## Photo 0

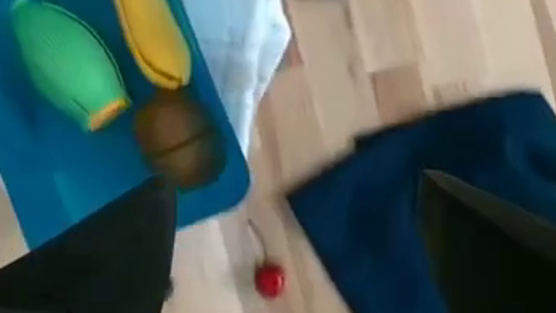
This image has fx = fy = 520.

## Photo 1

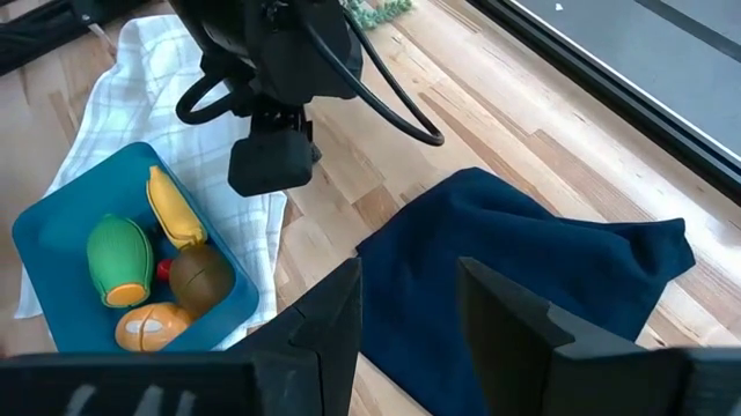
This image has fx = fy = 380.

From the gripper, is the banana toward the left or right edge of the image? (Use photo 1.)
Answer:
Left.
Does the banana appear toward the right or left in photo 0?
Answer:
Left.
